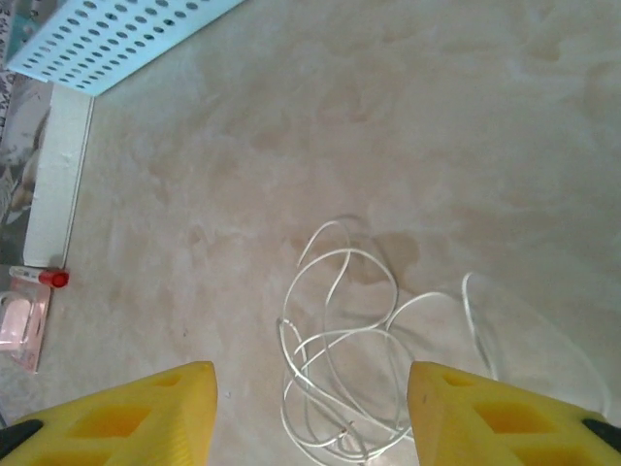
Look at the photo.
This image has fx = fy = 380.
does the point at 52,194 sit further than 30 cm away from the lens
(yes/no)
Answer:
Yes
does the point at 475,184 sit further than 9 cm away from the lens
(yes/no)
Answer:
Yes
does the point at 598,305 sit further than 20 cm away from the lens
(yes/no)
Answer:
No
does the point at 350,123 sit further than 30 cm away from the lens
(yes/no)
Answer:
No
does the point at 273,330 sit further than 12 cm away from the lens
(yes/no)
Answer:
Yes
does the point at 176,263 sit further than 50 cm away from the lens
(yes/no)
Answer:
No
